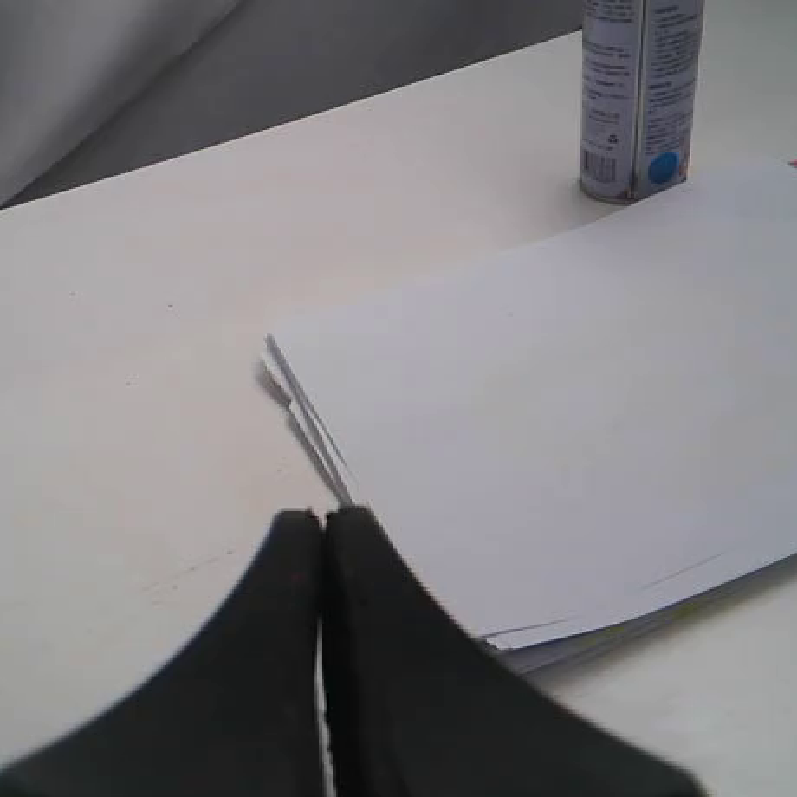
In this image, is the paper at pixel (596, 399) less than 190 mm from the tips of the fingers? no
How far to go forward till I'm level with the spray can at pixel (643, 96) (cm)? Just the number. 38.6
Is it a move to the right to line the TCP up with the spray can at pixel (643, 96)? yes
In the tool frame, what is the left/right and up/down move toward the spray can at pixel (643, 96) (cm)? 17.5 to the right / 5.1 up
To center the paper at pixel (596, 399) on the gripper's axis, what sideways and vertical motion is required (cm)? 11.8 to the right / 6.5 down
